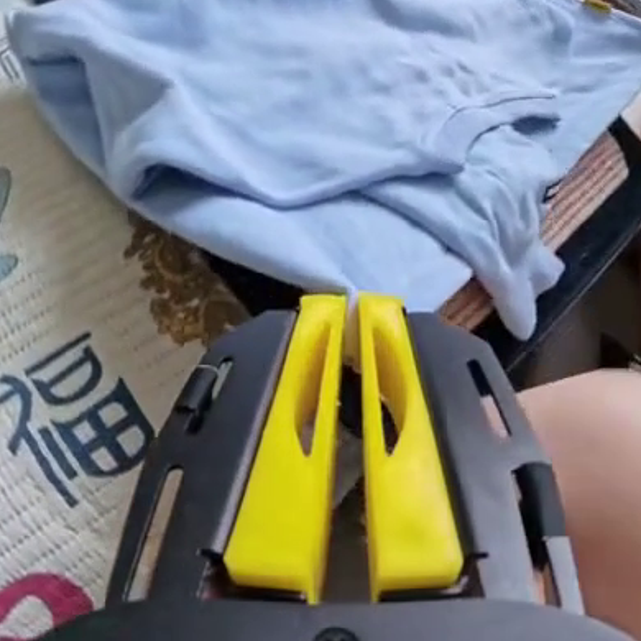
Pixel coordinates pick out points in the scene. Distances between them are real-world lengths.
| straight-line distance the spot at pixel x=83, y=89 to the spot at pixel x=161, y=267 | 19.0cm |
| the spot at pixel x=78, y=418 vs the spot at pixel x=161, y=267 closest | the spot at pixel x=78, y=418 |
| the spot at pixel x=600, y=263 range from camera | 44.4cm |
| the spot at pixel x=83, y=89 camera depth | 35.4cm |
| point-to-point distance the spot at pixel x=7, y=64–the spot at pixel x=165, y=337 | 35.2cm |
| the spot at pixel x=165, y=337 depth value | 32.0cm |
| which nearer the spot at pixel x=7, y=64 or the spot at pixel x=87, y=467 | the spot at pixel x=87, y=467 |
